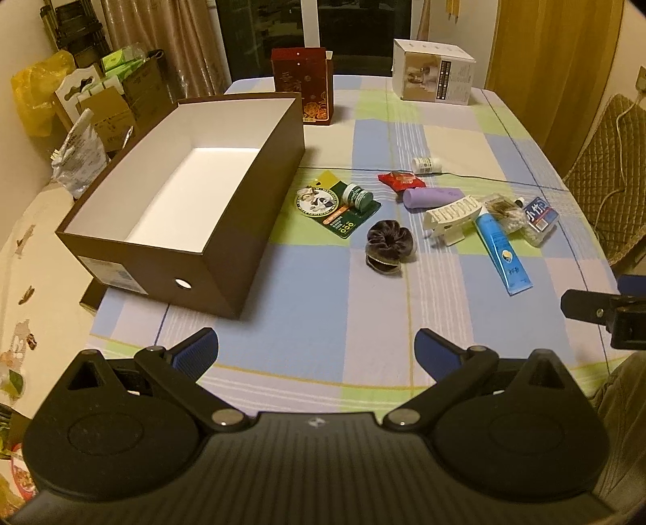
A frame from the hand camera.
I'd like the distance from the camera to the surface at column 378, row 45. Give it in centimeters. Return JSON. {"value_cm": 150}
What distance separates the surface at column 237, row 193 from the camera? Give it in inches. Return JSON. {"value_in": 11}
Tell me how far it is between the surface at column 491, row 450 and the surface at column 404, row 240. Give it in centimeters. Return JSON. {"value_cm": 32}
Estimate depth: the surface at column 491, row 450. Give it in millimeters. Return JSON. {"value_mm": 43}
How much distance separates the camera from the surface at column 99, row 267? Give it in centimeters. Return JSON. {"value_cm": 31}
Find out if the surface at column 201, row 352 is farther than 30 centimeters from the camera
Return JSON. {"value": false}
